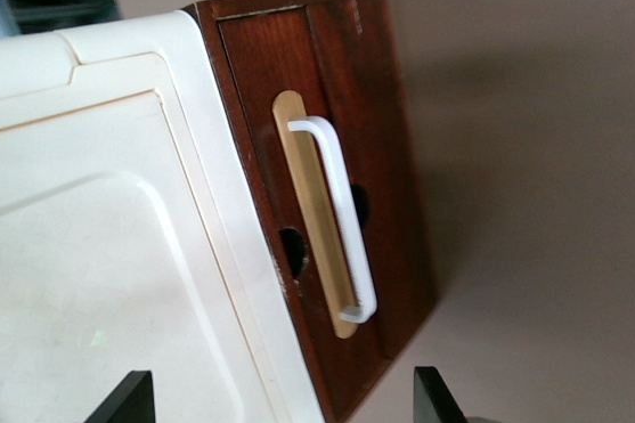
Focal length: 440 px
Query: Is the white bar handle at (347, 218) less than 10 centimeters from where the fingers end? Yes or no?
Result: no
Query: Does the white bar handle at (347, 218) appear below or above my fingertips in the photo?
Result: above
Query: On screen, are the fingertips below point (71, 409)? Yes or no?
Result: no
